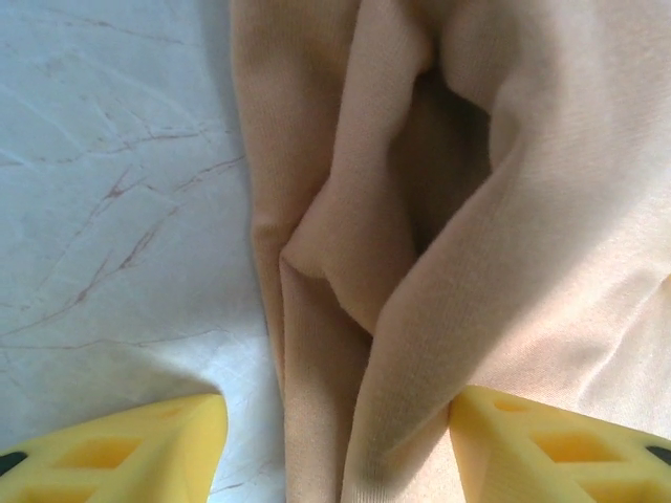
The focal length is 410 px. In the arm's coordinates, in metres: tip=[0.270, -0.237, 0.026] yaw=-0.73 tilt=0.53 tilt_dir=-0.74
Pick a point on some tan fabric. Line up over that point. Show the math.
Tan fabric: pixel (459, 159)
Going straight down, the gripper lands at: (333, 408)
Offset right in the image ≈ 0.034 m
Offset up in the image ≈ 0.052 m
Image right, in the arm's axes = (cos(yaw), sin(yaw)) = (cos(-0.73), sin(-0.73)) = (0.745, -0.667)
Image up, in the arm's axes = (-sin(yaw), cos(yaw)) = (0.667, 0.745)
Move = offset right * image right + offset up * image up = 0.034 * (0.745, -0.667) + 0.052 * (0.667, 0.745) = (0.060, 0.016) m
Goal = tip + move = (0.270, -0.237) + (0.060, 0.016) = (0.330, -0.221) m
Length of the move = sqrt(0.060^2 + 0.016^2) = 0.062 m
Lined up before moving (within 0.02 m)? 0.062 >= 0.02, so no
